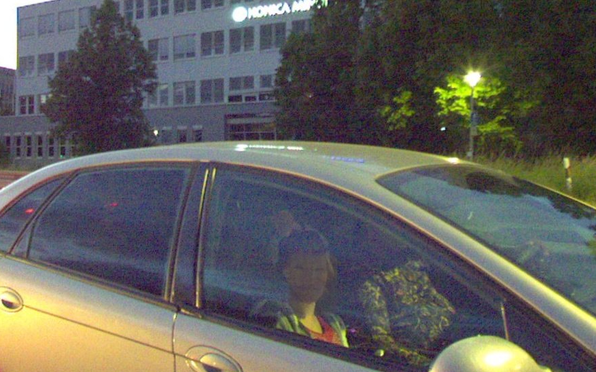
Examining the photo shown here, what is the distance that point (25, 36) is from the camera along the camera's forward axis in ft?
199

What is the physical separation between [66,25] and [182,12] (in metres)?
12.7

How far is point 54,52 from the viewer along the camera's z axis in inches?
2321

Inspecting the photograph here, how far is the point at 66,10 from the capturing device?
5820 cm

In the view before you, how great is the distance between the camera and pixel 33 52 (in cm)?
6007

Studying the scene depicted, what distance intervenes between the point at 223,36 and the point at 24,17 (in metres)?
22.5

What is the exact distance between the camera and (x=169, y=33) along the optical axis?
176ft

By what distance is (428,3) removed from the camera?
1176 inches

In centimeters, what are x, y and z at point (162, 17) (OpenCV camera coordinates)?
(-1242, -1515, 6082)

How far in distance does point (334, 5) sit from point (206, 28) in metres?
18.6

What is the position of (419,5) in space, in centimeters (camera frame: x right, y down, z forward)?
(503, -753, 3025)

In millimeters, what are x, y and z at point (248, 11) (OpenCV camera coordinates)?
(-3731, -12787, 50669)

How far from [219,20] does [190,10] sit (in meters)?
3.10

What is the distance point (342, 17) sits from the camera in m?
35.0

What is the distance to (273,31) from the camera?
50.0 m

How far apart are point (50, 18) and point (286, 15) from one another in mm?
24119

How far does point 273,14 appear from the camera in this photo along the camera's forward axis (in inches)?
1960

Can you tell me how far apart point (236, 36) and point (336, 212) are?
49781 millimetres
